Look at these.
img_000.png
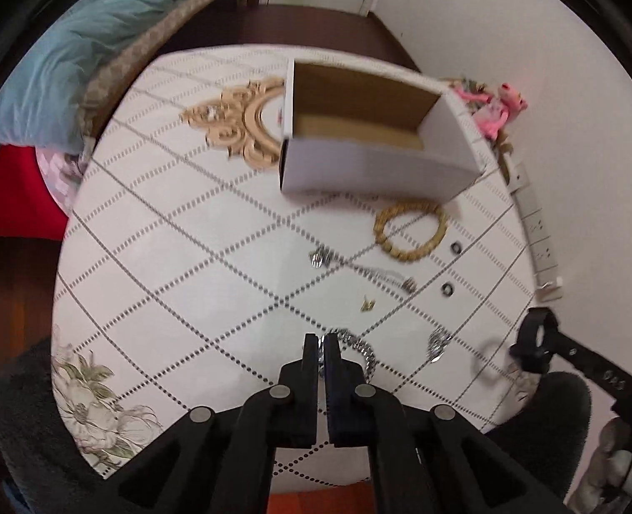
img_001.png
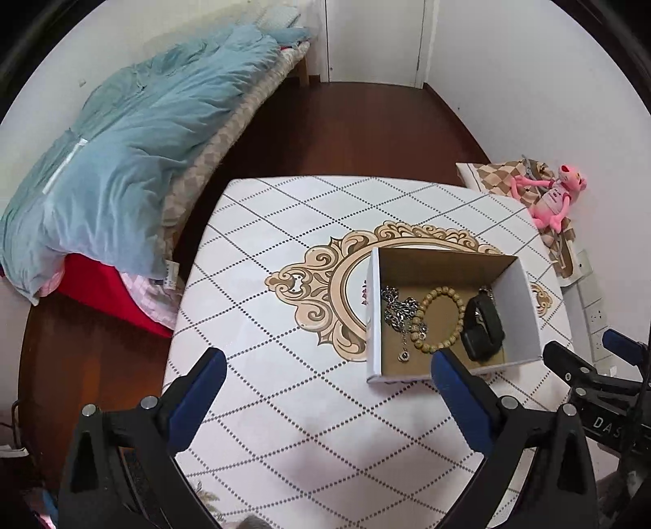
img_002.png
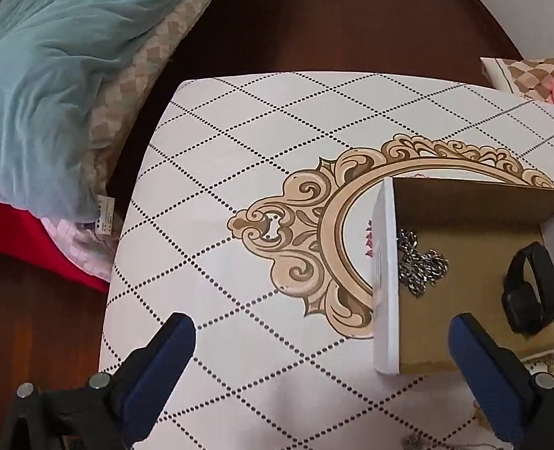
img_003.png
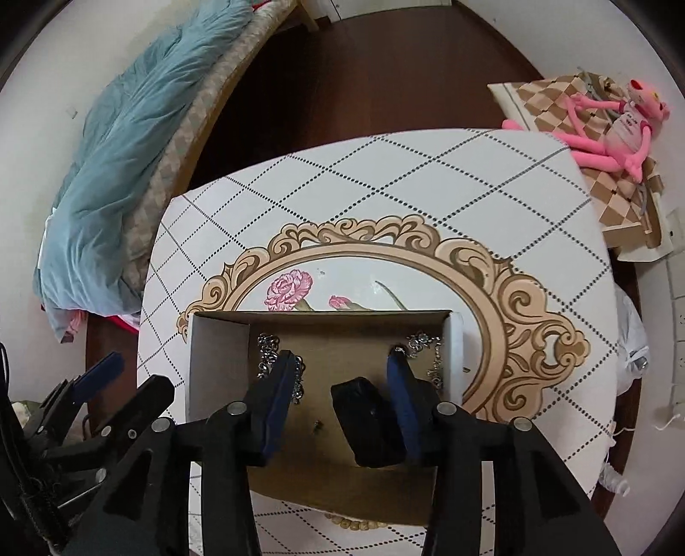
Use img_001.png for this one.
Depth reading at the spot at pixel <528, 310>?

Depth: 20.3 centimeters.

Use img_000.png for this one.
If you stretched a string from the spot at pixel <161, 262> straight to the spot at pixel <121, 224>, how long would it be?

Best guess: 6.3 centimeters.

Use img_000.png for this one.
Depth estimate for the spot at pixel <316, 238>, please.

Its depth is about 21.6 centimeters.

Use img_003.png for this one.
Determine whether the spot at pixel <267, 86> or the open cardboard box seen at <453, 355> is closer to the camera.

It's the open cardboard box seen at <453, 355>.

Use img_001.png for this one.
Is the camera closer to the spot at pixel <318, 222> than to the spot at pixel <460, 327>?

nope

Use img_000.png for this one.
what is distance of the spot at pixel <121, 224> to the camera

The spot at pixel <121, 224> sits about 18.6 centimeters away.

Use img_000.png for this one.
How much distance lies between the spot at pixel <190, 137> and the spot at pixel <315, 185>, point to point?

They're about 14.8 centimeters apart.

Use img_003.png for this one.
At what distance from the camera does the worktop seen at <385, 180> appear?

The camera is 22.5 centimeters from the worktop seen at <385, 180>.

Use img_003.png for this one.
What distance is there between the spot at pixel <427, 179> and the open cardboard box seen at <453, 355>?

Just about 16.5 centimeters.

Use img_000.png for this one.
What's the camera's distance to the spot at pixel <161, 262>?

Around 18.5 centimeters.

